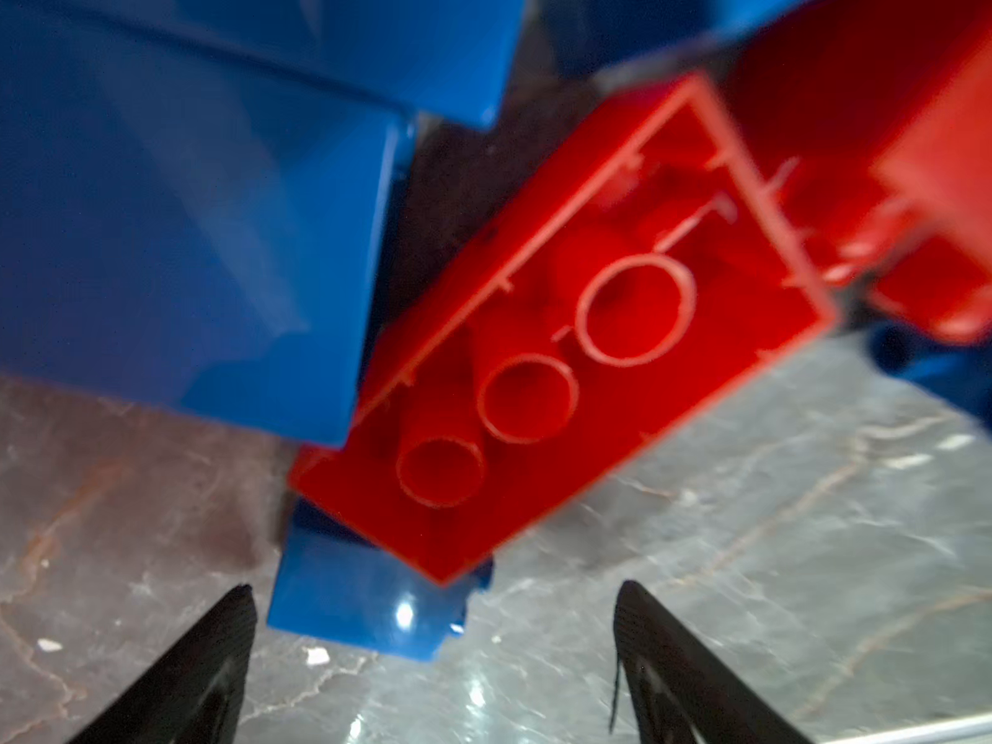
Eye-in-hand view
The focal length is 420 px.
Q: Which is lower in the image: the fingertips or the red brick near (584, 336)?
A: the fingertips
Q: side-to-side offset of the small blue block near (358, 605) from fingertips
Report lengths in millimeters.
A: left 16 millimeters
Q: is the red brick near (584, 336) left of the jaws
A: nope
